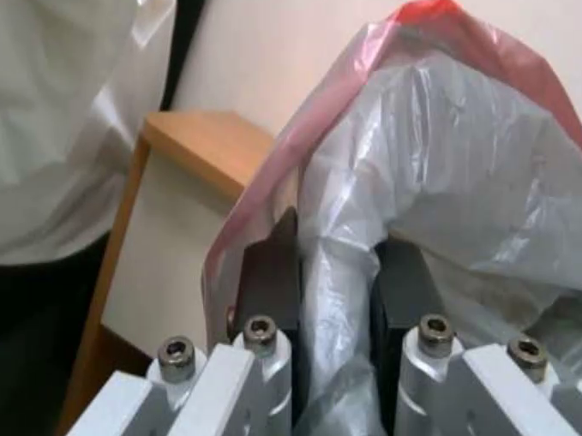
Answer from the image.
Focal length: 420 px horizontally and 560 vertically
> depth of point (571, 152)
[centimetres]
13.2
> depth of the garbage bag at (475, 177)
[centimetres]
12.3
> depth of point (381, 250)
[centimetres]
11.4
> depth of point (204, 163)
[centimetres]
35.3
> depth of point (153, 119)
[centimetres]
37.5
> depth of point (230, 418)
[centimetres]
7.1
